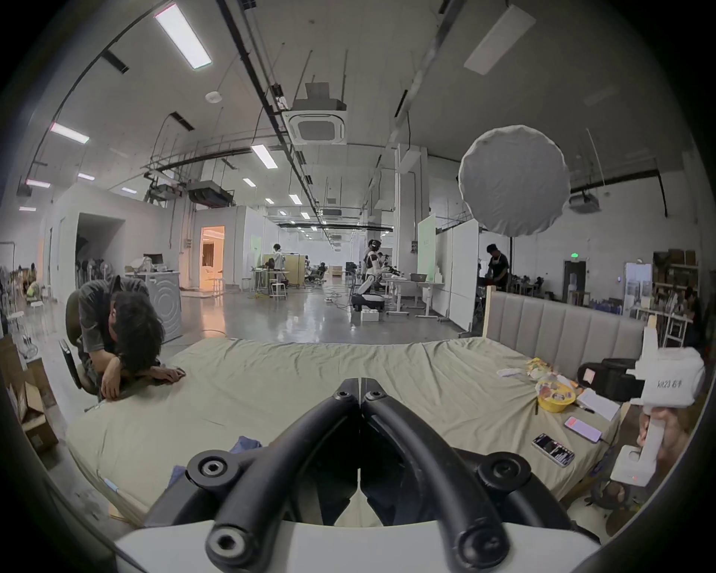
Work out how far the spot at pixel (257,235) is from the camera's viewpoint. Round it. Approx. 7.0 m.
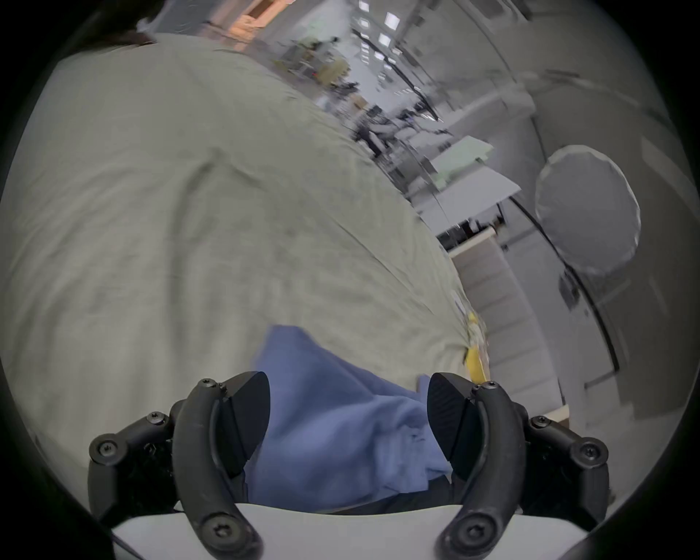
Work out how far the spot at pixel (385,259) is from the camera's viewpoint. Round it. Approx. 0.4 m.
